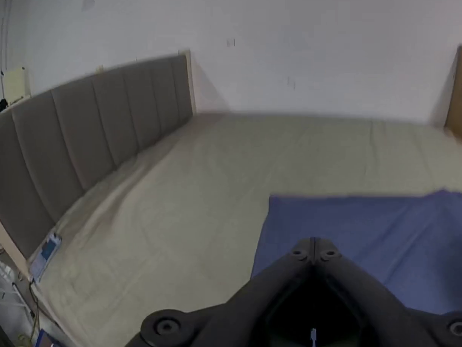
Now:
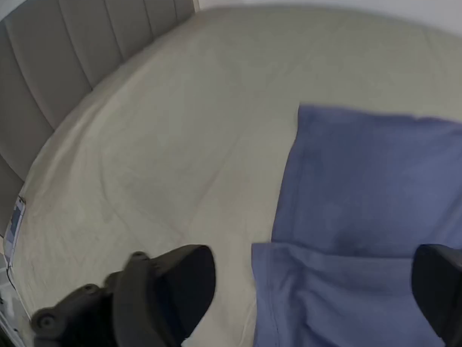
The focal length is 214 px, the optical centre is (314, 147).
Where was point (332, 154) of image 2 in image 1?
[289, 224]
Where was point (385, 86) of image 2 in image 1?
[327, 180]
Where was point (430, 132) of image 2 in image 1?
[353, 206]
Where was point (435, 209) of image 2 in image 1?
[349, 250]
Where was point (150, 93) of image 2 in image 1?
[172, 184]
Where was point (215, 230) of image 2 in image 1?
[226, 262]
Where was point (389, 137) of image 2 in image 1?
[324, 212]
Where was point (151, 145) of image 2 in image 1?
[181, 218]
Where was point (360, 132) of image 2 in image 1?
[306, 211]
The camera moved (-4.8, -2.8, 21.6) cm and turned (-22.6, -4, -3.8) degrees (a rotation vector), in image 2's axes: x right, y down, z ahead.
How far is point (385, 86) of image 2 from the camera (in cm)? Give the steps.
In image 1: (327, 180)
Lens distortion: too large to triangulate
Depth ~ 36.3 cm
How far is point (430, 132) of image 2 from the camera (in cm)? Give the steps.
In image 1: (353, 206)
Lens distortion: too large to triangulate
Depth ~ 29.1 cm
